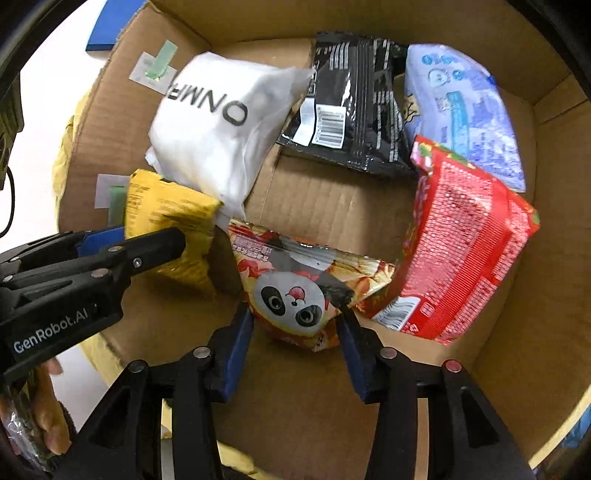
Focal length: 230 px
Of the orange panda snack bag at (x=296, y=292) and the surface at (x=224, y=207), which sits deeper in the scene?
That would be the surface at (x=224, y=207).
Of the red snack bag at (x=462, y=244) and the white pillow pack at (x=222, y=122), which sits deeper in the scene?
That would be the white pillow pack.
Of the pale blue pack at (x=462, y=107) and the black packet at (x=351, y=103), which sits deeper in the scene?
That would be the black packet.
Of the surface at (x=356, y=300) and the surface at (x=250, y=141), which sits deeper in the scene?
That would be the surface at (x=250, y=141).
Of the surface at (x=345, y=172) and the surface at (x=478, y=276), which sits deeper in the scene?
That would be the surface at (x=345, y=172).
